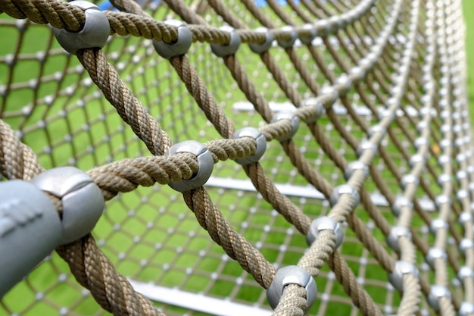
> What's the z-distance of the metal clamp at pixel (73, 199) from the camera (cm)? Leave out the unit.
38.3
